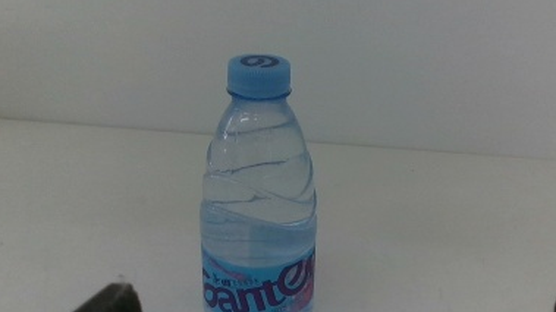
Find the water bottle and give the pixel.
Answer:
[258, 210]

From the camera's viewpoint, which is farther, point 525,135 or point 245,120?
point 525,135

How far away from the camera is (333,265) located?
0.46 m

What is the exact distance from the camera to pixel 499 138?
2.050ft

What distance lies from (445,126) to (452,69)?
0.06 metres

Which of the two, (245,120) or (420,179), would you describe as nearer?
(245,120)

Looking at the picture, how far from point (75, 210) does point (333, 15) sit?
27.7 cm

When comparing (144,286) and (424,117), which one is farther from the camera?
(424,117)

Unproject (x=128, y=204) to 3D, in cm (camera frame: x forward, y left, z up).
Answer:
(52.9, 11.7, -3.8)

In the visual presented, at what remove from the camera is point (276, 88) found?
0.32 m

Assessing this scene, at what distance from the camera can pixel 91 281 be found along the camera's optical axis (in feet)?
1.43

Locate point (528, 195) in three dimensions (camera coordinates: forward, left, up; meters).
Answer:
(0.565, -0.217, -0.034)

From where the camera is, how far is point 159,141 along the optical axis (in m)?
0.65

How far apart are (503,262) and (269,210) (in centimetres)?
21.6

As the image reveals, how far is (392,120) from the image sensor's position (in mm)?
635

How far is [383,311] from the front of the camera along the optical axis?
0.41 metres

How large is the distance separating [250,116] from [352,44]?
0.31 meters

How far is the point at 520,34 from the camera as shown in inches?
22.73
